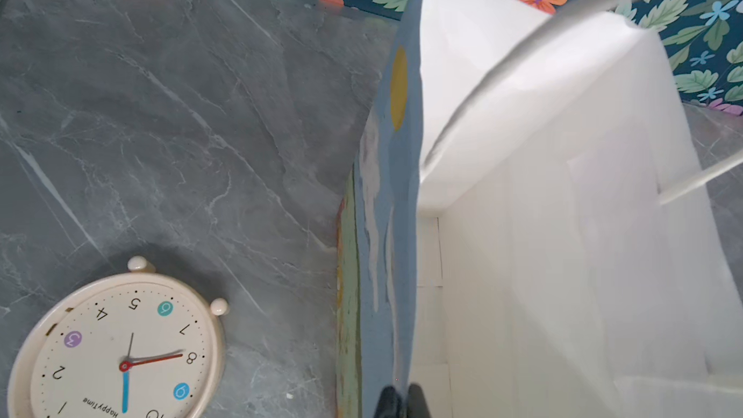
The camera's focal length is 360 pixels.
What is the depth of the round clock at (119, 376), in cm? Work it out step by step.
Actual span ≈ 12.5 cm
Edge pixels: (30, 331), (199, 417)
Span in pixels = √((199 − 30)² + (417 − 331)²) = 190 px
Distance from the camera = focal length × actual span ÷ span in pixels = 360 × 12.5 ÷ 190 = 23.7 cm
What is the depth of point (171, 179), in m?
0.334
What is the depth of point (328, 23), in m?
0.437
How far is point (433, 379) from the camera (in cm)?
31.3
